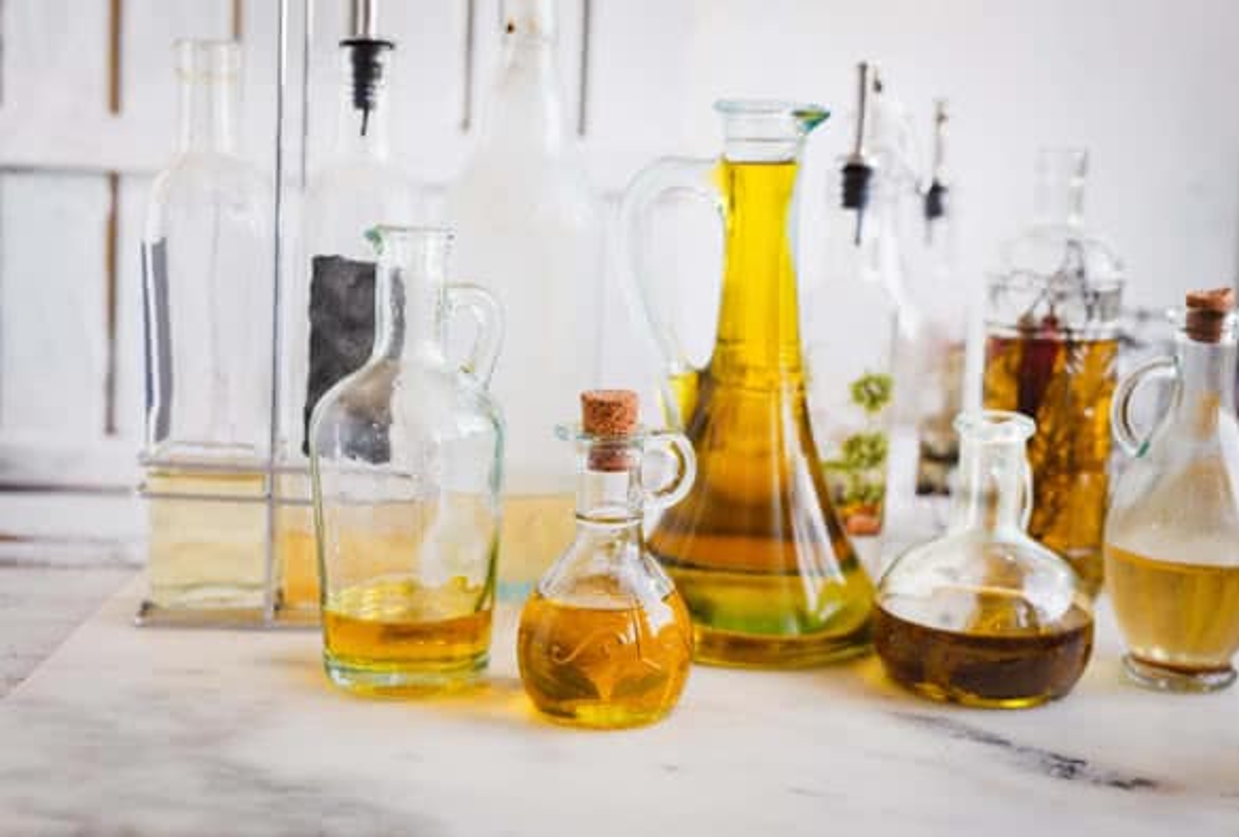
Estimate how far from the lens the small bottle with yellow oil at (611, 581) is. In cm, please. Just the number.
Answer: 96.0
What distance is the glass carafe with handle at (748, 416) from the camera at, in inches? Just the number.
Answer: 41.1
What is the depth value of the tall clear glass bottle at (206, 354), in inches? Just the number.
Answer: 42.2
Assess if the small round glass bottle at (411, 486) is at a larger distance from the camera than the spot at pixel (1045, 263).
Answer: No.
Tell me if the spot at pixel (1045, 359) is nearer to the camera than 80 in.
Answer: Yes.
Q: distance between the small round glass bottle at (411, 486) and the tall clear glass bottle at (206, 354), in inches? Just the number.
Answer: 5.1
